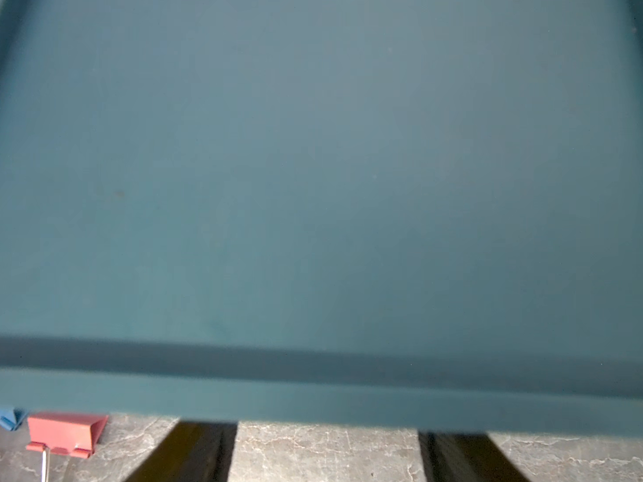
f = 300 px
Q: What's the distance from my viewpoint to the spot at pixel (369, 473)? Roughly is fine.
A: 25 centimeters
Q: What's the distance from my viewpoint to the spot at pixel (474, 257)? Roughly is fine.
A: 6 centimeters
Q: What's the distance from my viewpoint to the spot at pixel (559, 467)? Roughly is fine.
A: 25 centimeters
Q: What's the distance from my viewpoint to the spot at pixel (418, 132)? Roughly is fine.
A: 7 centimeters
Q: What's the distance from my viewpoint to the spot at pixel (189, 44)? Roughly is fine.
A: 7 centimeters
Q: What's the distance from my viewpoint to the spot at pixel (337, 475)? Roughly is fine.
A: 25 centimeters
